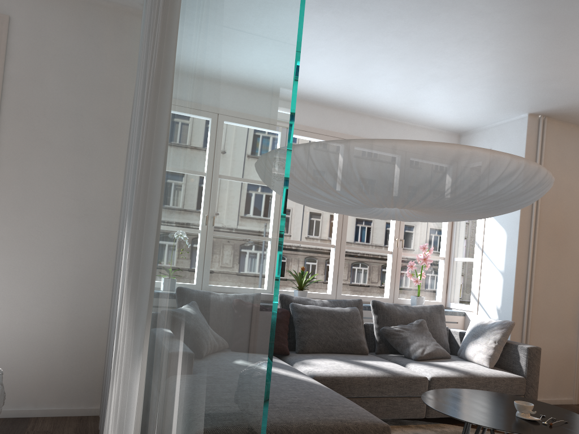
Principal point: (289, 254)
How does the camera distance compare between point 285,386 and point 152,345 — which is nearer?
point 152,345

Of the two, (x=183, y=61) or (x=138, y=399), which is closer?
(x=138, y=399)

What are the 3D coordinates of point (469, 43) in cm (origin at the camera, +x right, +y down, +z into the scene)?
(126, -147, 349)

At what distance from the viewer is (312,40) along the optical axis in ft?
12.0

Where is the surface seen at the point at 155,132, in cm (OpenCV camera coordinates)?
(-49, -44, 181)

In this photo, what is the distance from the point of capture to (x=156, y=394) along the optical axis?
1885 millimetres

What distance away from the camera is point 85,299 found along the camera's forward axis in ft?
11.0

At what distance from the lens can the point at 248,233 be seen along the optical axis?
3.16 ft

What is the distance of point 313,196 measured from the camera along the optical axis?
243cm

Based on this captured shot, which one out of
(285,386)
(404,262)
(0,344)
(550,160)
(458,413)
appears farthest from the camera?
(404,262)

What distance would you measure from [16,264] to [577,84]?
438 cm

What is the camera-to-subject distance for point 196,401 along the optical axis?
124cm

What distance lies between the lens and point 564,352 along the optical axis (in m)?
4.99

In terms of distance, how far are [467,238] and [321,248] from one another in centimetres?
1648

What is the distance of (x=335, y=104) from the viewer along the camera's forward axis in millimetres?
5040

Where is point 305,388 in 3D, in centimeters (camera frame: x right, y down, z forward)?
(9, 76, 285)

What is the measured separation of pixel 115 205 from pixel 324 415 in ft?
6.64

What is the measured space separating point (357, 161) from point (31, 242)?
2.32 m

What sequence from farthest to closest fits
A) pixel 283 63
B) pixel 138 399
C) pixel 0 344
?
pixel 0 344 → pixel 138 399 → pixel 283 63

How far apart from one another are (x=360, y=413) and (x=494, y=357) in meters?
2.15

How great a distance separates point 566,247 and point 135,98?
14.1 feet

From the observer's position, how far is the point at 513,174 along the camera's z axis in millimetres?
2013

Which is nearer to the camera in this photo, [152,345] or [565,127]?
[152,345]
